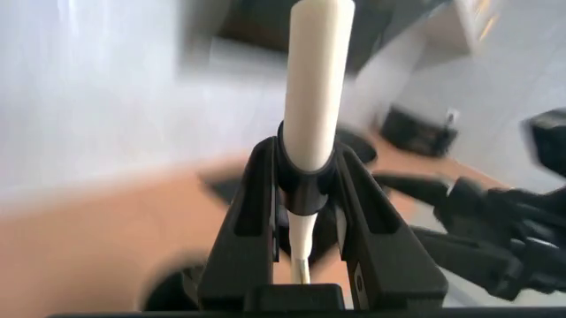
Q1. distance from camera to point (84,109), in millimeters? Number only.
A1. 570

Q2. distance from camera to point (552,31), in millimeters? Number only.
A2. 1257

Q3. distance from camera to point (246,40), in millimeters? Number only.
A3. 674

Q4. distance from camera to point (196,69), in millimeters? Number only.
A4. 731

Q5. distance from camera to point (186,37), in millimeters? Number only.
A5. 660

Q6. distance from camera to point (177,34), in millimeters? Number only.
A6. 641

